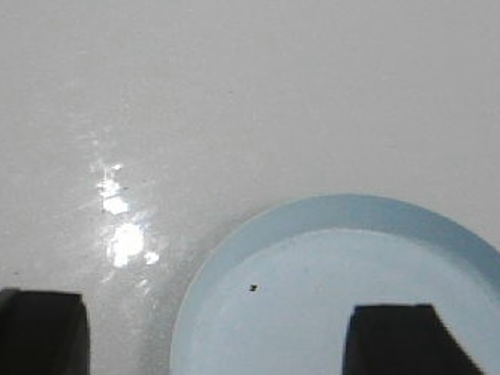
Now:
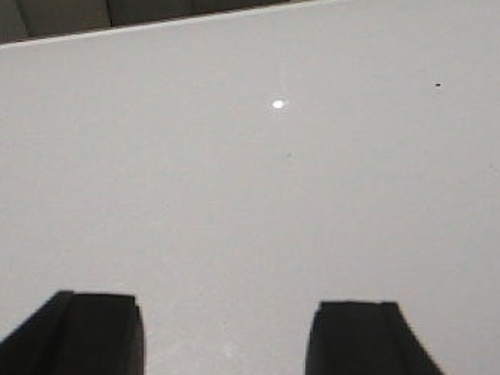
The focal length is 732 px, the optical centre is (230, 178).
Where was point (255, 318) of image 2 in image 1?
[289, 127]
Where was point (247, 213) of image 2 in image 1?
[300, 7]
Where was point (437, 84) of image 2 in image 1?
out of view
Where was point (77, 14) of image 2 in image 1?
out of view
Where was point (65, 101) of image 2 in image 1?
out of view
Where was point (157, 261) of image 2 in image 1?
[185, 37]
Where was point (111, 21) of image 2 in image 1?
out of view
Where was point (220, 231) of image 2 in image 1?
[265, 20]
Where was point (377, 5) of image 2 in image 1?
out of view
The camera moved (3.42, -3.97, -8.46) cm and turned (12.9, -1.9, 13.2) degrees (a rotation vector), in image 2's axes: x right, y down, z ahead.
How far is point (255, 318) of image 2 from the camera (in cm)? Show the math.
Same point in image 1: (289, 127)
Lens distortion: small
Without the rotation = (289, 127) rotated by (-12.9, 1.9, -13.2) degrees = (320, 276)
Parallax in x = 320 - 255 = 65 px
Pixels from centre = 320 - 230 = 90 px
Depth = (focal length * move right - pixels from centre * move ahead) / parallax = (732 * 3.42 - 90 * (-8.46)) / 65 = (2503.44 - (-761.4)) / 65 = 3264.84 / 65 = 50.2 cm
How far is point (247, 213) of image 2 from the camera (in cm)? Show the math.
Same point in image 1: (300, 7)
Lens distortion: small
Without the rotation = (300, 7) rotated by (-12.9, 1.9, -13.2) degrees = (301, 159)
Parallax in x = 301 - 247 = 54 px
Pixels from centre = 301 - 230 = 71 px
Depth = (focal length * move right - pixels from centre * move ahead) / parallax = (732 * 3.42 - 71 * (-8.46)) / 54 = (2503.44 - (-600.66)) / 54 = 3104.1 / 54 = 57.5 cm
